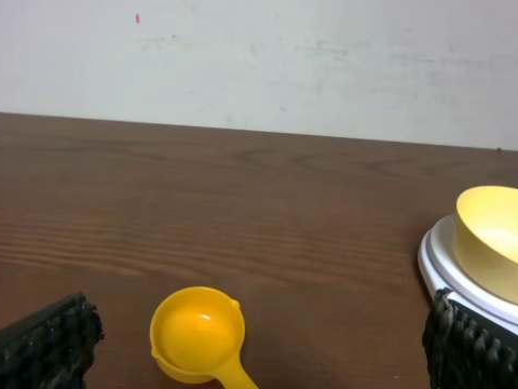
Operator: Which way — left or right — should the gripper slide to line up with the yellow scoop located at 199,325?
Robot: Left
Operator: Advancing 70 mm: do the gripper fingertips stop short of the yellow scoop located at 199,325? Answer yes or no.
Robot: Yes
